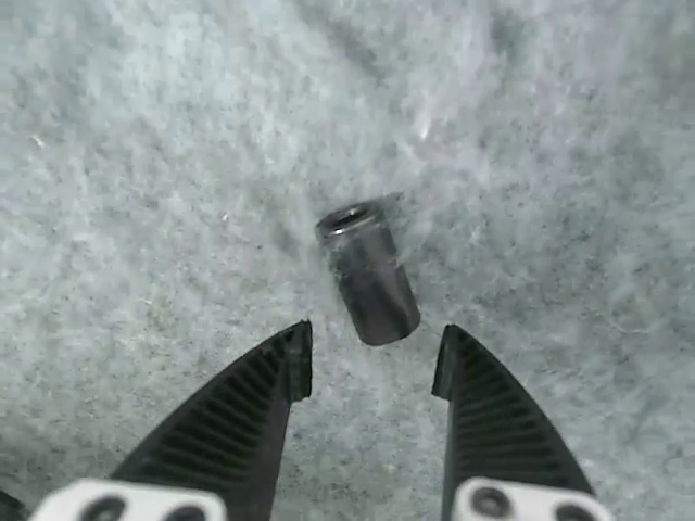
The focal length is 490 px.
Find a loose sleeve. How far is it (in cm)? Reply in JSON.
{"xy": [367, 275], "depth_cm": 12.2}
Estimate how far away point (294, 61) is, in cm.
11.8
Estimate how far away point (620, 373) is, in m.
0.15
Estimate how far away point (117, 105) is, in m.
0.12
